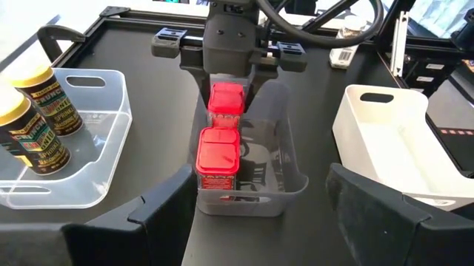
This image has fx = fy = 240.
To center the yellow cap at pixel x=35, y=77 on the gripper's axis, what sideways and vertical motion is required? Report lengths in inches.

Left by 10.4 inches, up by 0.9 inches.

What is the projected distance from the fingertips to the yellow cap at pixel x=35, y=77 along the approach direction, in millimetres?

205 millimetres.

